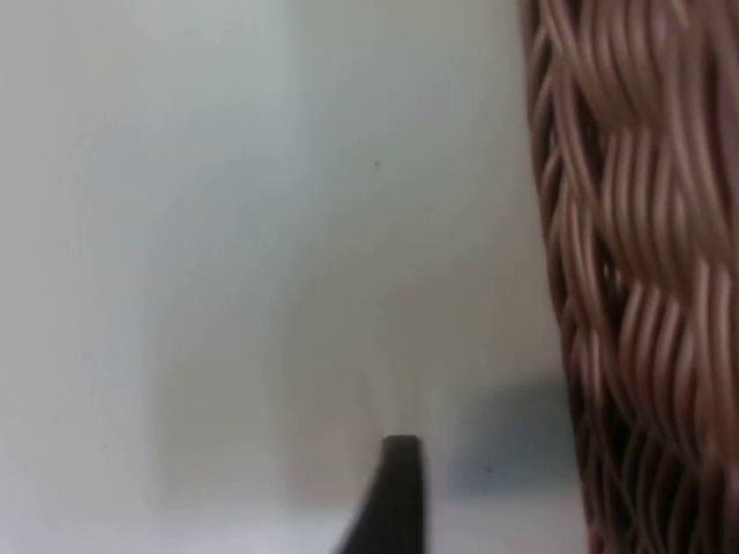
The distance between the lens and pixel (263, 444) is 0.119 m.
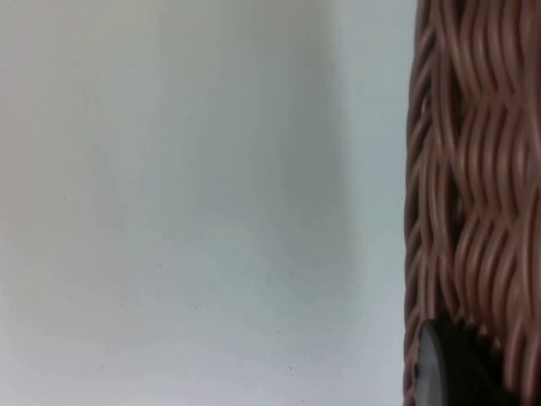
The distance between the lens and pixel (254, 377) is 0.307 m.
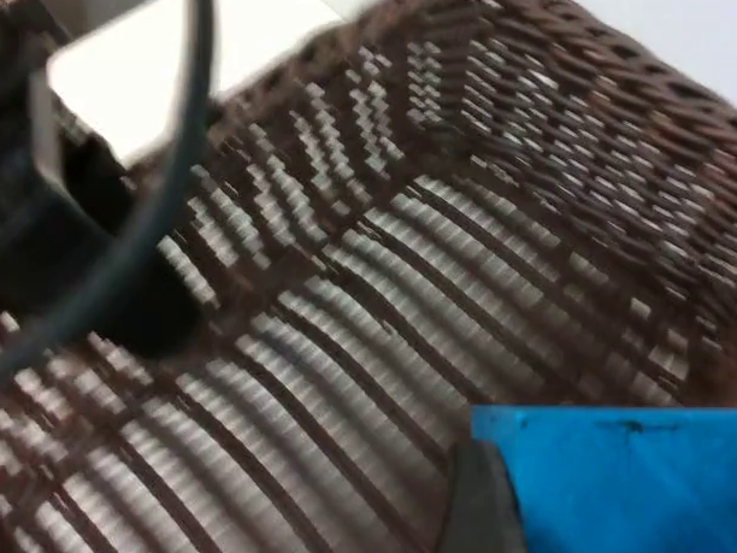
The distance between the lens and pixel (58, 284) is 0.161 m.
